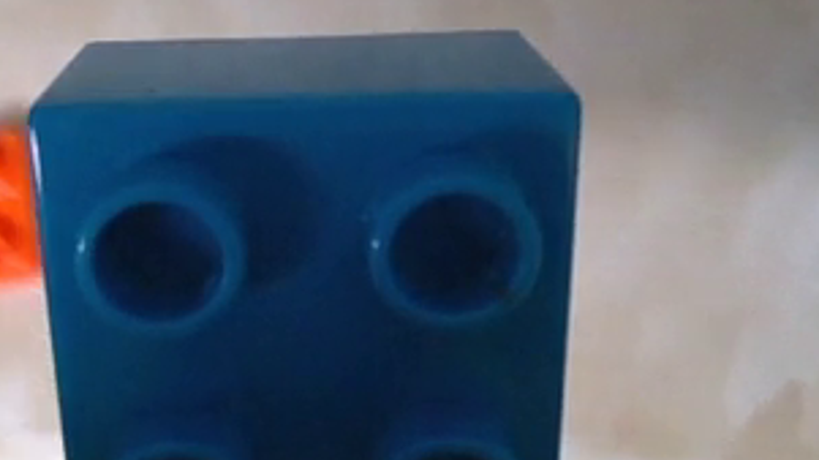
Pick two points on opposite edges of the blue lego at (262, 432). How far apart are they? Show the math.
Real span ≈ 3.1 cm
Opposite edges: (63, 432), (559, 432)
Span in pixels = 559 - 63 = 496 px
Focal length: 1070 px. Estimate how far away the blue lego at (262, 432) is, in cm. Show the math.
Distance = focal length · real span / span in pixels = 1070 · 3.1 / 496 = 6.7 cm
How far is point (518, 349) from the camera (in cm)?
6.6
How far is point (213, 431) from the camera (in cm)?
6.5
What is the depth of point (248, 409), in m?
0.066
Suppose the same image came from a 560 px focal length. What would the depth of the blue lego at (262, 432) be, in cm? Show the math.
Distance = focal length · real span / span in pixels = 560 · 3.1 / 496 = 3.5 cm
